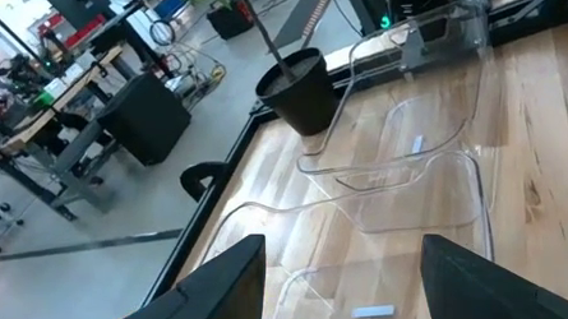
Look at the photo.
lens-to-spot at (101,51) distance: 4.37 meters
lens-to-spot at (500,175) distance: 0.41 meters
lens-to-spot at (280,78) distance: 0.68 meters
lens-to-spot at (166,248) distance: 2.70 meters
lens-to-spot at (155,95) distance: 3.97 meters
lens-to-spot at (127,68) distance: 4.38 meters
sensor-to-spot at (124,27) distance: 4.67 meters
